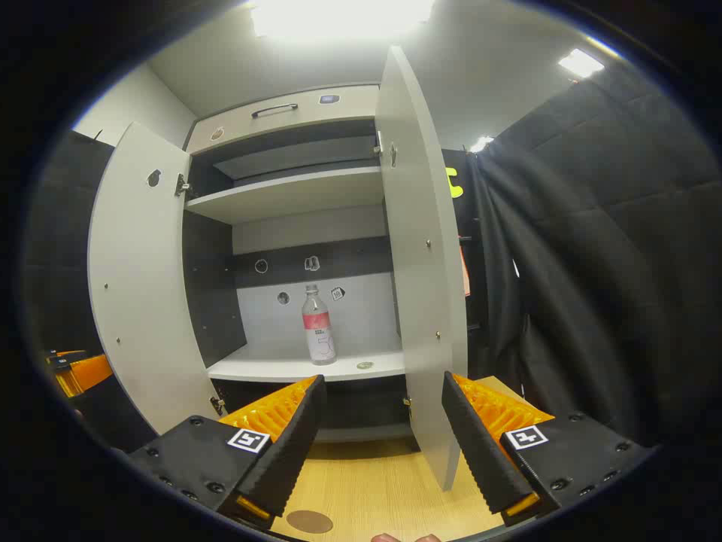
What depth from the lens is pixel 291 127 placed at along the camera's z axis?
0.43 m

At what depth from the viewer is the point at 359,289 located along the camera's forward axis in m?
0.75

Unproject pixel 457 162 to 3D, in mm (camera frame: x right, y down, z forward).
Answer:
(538, -714, 1164)

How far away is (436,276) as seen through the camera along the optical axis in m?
0.20

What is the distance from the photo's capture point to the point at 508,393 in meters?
0.62

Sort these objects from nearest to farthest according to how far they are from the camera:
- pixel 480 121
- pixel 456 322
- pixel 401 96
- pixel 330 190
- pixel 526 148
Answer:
1. pixel 456 322
2. pixel 401 96
3. pixel 330 190
4. pixel 526 148
5. pixel 480 121

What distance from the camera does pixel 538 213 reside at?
0.78 meters

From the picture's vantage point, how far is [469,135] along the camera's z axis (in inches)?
48.37

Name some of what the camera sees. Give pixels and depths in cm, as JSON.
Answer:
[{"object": "bottle", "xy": [318, 325], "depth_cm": 53.1}]

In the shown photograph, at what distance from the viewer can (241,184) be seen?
2.423 ft

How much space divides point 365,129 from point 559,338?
101.8 cm

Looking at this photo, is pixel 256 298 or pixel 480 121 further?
pixel 480 121

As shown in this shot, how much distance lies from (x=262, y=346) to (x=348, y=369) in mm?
362

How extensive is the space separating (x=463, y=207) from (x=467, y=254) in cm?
28.9

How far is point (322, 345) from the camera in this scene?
530 mm

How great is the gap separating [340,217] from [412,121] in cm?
58.0

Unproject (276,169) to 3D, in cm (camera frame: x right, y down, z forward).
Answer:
(-29.1, -38.4, 70.7)

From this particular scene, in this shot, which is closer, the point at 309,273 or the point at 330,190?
the point at 330,190
